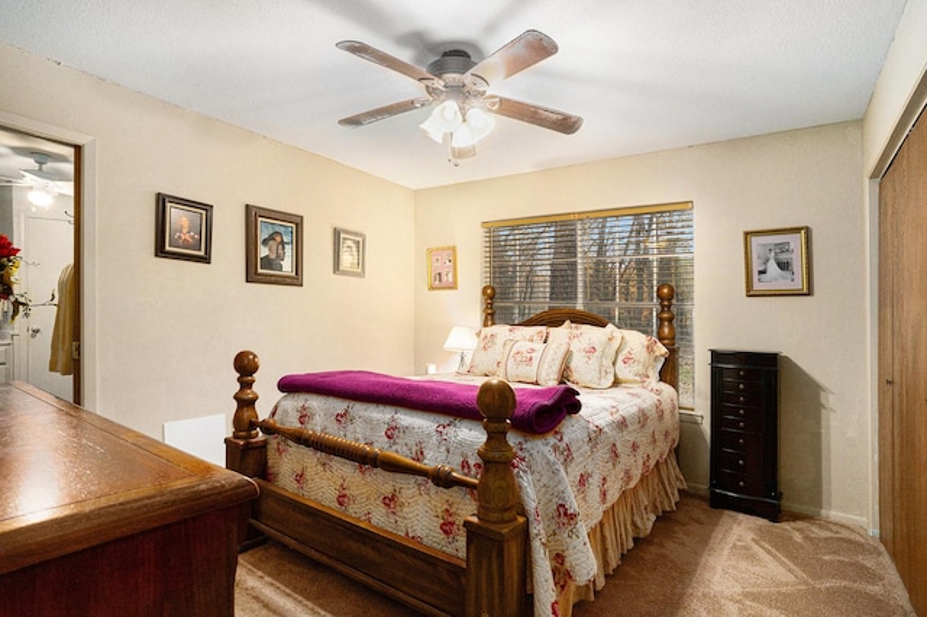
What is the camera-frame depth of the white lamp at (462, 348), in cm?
414.8
